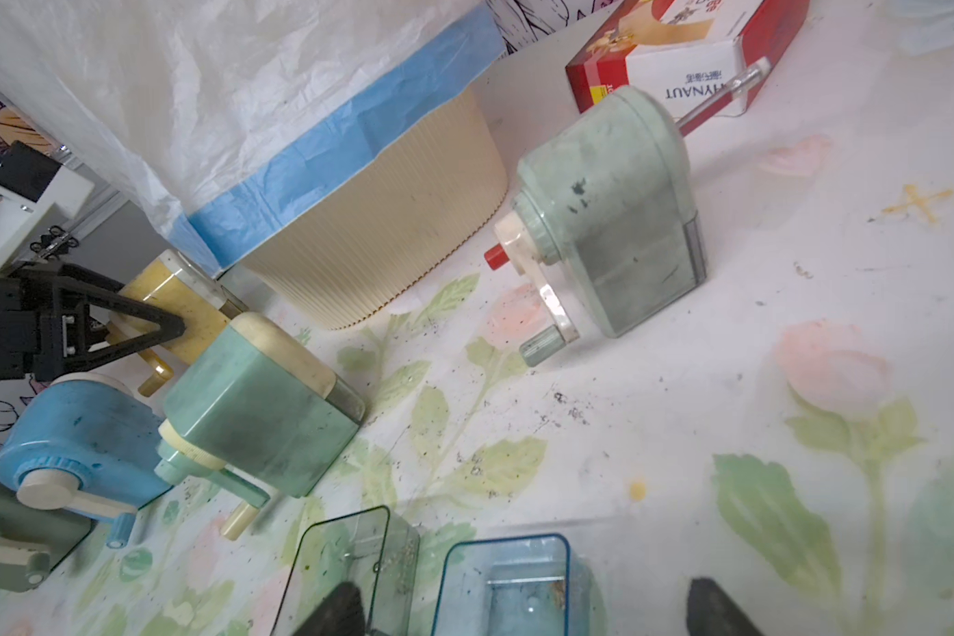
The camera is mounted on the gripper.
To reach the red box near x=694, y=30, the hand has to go right.
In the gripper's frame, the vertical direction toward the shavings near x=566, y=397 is down.
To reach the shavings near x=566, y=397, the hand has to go right.
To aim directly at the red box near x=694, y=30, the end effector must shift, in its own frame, up.
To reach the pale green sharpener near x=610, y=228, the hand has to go right.
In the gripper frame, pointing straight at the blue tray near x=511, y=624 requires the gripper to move down.
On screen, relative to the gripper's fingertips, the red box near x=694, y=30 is higher.
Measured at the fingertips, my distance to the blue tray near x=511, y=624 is 9.2 centimeters.
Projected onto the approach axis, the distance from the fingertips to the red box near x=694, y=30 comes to 27.9 centimeters.
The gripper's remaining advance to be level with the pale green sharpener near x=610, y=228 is 12.2 centimeters.
